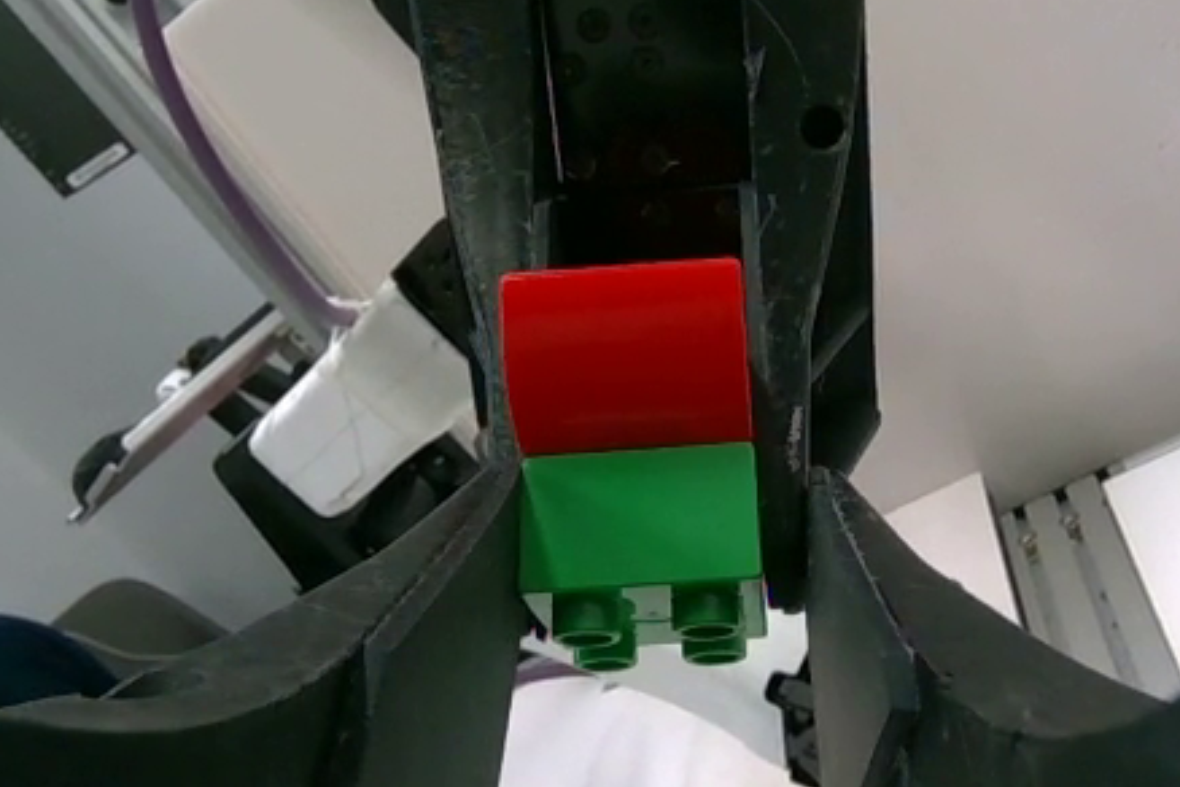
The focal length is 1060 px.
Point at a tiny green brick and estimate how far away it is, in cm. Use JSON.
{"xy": [666, 516], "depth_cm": 14.0}
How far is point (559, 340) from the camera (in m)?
0.137
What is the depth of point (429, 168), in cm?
65.4
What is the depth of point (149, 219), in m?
2.237
